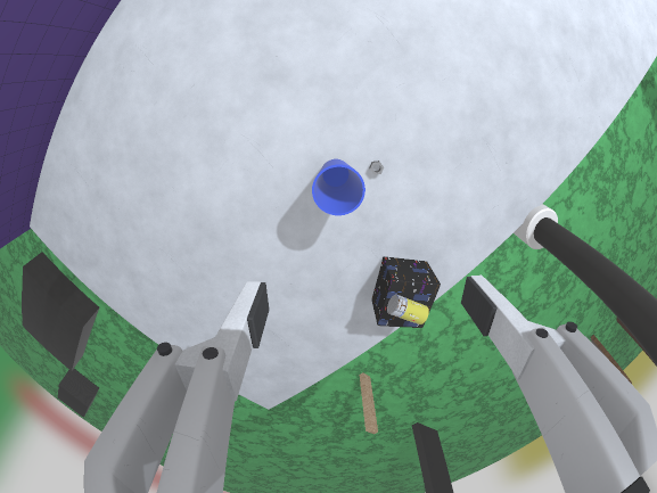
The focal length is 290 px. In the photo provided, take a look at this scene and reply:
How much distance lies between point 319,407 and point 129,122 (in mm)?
2003

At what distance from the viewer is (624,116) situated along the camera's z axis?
0.93m

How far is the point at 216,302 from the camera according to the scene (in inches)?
21.86

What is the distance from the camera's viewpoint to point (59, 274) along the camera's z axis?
1.30 metres

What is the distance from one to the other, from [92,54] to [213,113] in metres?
0.29

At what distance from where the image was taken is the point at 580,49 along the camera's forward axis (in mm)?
318

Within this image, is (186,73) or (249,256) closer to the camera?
(186,73)

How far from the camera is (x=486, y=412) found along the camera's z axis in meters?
2.06

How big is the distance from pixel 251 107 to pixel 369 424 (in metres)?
1.52

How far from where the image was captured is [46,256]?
4.155 ft

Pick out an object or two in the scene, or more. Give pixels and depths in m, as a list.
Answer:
- box (404, 285): 0.448 m
- nut (372, 164): 0.427 m
- battery (408, 310): 0.432 m
- cup (338, 188): 0.442 m

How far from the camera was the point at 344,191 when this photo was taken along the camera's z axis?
42.3 centimetres

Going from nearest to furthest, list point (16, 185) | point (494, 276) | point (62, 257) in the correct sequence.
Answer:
point (16, 185), point (62, 257), point (494, 276)

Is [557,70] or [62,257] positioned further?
[62,257]

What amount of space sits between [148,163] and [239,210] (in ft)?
0.62

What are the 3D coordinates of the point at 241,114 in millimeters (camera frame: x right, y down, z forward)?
(-131, -200, 397)

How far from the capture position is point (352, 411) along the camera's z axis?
6.178 ft

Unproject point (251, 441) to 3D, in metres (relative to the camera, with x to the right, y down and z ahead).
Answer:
(-0.686, 1.750, 2.147)
